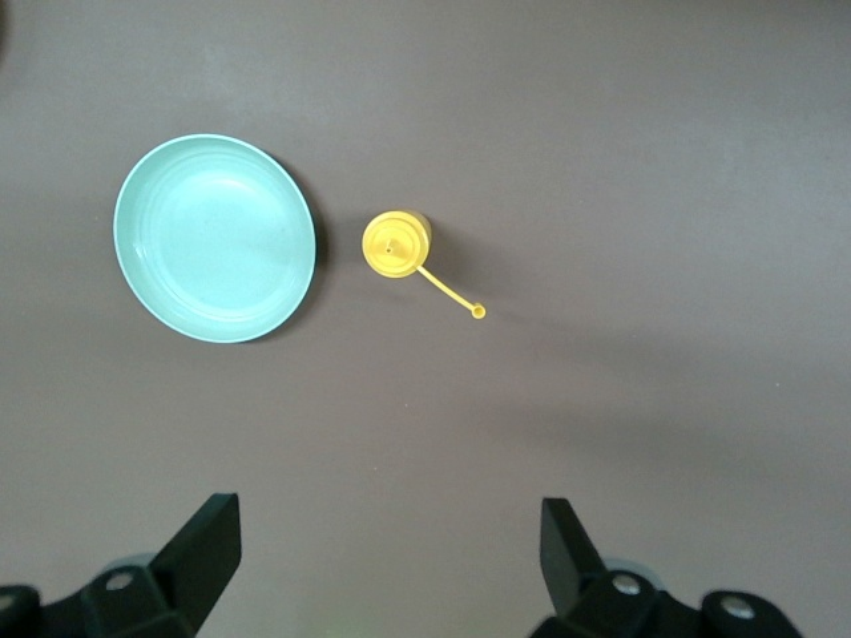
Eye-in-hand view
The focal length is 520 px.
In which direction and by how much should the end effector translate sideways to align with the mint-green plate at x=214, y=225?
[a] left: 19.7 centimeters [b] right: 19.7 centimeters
[a]
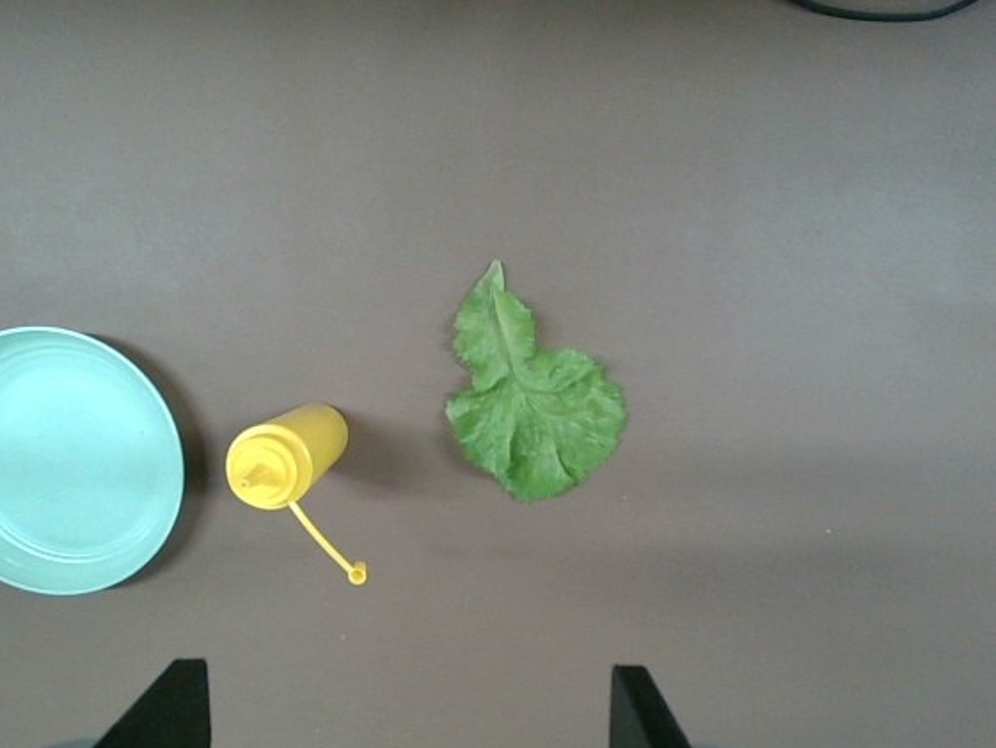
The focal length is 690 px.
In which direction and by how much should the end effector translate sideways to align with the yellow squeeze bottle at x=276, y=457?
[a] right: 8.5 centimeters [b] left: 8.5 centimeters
[b]
